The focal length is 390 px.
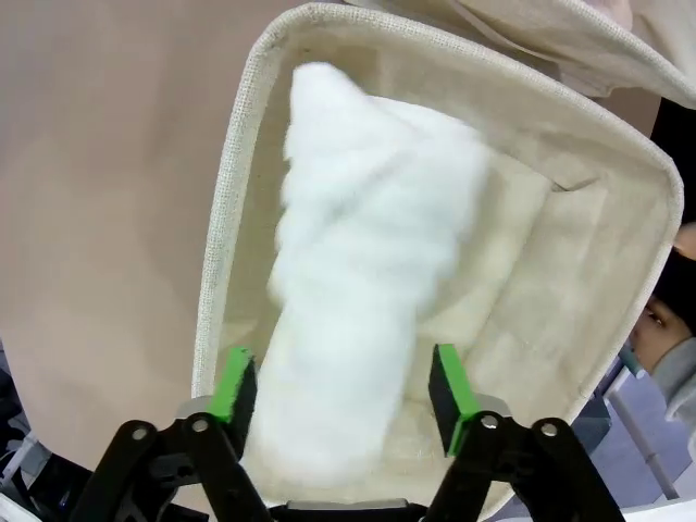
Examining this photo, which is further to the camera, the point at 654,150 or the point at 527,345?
the point at 527,345

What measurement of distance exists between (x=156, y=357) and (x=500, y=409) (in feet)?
1.077

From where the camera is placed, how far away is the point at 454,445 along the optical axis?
0.104m

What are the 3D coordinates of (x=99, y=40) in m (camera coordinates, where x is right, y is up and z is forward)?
(-0.191, 0.174, 0.222)

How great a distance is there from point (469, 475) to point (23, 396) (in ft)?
1.888

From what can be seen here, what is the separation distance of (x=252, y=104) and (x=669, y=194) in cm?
20.3

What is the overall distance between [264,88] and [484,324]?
25.1cm

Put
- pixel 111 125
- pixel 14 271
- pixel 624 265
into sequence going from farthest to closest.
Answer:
pixel 14 271
pixel 111 125
pixel 624 265

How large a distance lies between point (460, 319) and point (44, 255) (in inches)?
15.15

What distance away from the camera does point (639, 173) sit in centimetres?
16.9

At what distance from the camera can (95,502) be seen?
0.206 feet

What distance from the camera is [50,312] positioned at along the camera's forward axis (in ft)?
1.060

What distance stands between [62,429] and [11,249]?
26.4 centimetres

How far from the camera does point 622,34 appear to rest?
106mm

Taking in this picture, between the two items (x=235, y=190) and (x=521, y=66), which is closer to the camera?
(x=521, y=66)

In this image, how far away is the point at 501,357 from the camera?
287mm

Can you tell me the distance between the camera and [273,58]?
0.137 m

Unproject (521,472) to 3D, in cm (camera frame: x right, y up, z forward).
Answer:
(4.6, -5.5, 9.0)

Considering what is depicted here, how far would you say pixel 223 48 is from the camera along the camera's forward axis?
0.231 meters

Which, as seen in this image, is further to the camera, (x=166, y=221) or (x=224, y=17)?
(x=166, y=221)

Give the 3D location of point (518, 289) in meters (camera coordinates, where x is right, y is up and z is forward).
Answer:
(0.130, -0.016, 0.284)

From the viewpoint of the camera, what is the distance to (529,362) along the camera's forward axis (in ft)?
0.854

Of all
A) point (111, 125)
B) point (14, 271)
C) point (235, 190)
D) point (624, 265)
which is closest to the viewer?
point (235, 190)
